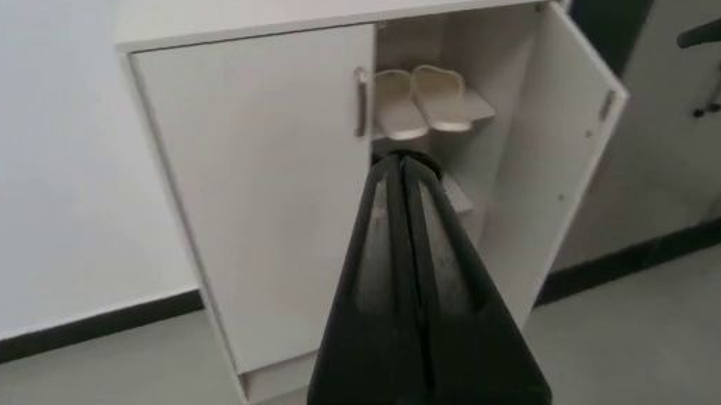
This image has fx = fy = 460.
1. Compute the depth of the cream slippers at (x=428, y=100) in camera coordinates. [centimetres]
68.9 cm.
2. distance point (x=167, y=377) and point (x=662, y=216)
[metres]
1.104 m.
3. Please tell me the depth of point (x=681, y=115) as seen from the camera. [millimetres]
766 mm.
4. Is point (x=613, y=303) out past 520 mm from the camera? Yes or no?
Yes.
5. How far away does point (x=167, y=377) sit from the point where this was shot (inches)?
37.0 in.
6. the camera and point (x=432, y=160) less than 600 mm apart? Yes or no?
No.
